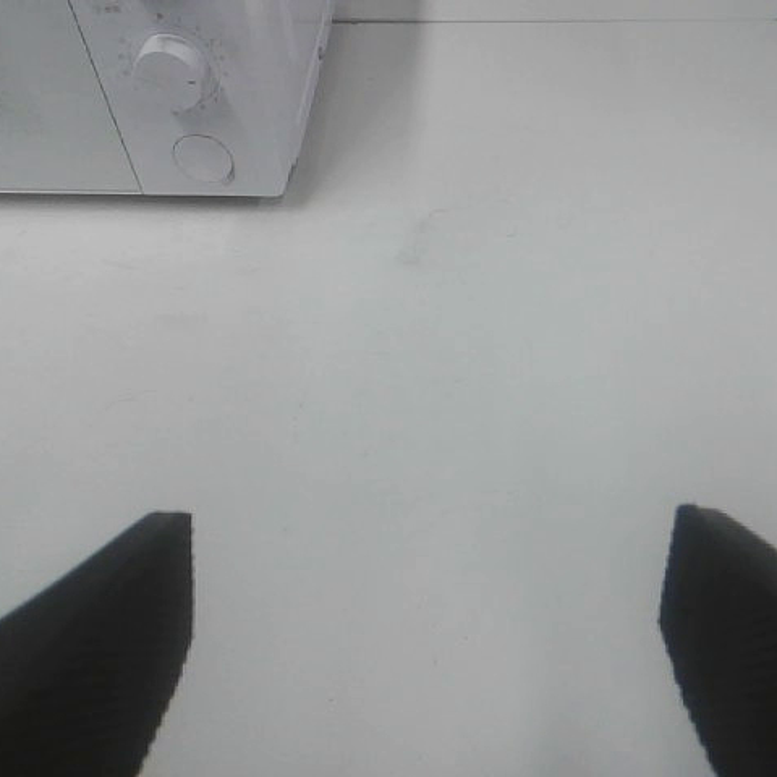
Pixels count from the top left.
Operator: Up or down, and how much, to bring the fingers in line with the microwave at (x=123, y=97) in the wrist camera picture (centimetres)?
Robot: up 4.4 cm
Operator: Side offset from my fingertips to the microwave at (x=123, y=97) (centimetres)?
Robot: left 16.9 cm
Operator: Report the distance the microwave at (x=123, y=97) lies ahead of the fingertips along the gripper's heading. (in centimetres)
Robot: 39.6 cm
